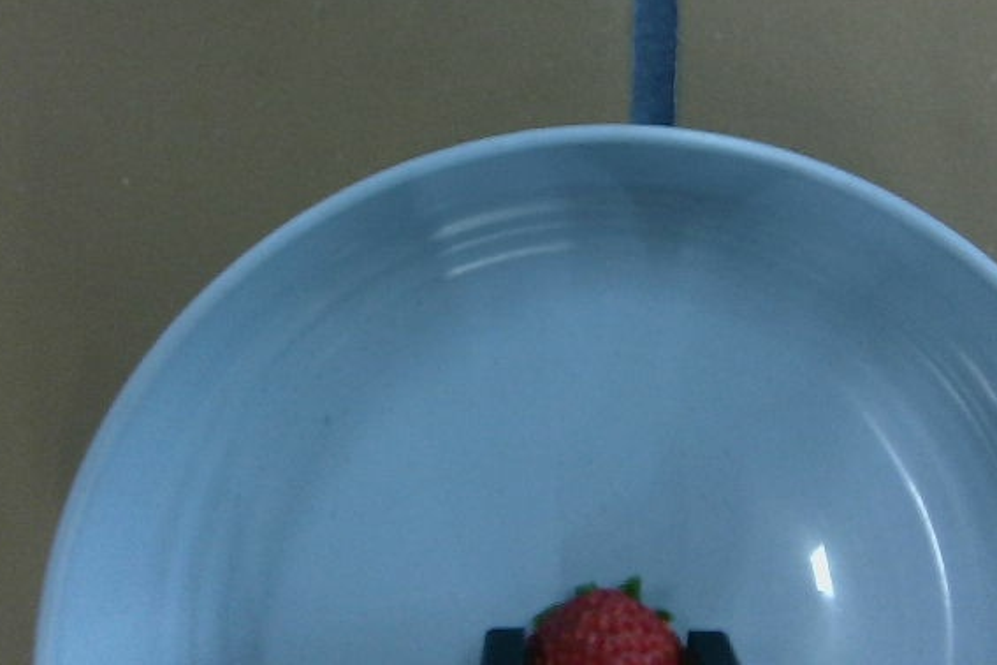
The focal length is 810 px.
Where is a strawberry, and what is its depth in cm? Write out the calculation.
Pixel: (604, 628)
Opposite edges: (537, 621), (667, 621)
Apparent size = 667 - 537 = 130 px
Real size ≈ 2.5 cm
Depth = focal length × real size / apparent size = 810 × 2.5 / 130 = 15.6 cm
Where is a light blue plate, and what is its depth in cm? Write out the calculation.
Pixel: (545, 361)
Opposite edges: (568, 129), (568, 586)
Apparent size = 586 - 129 = 457 px
Real size ≈ 8.9 cm
Depth = focal length × real size / apparent size = 810 × 8.9 / 457 = 15.8 cm
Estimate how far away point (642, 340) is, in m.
0.157
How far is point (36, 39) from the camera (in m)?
0.165
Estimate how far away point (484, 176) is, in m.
0.142
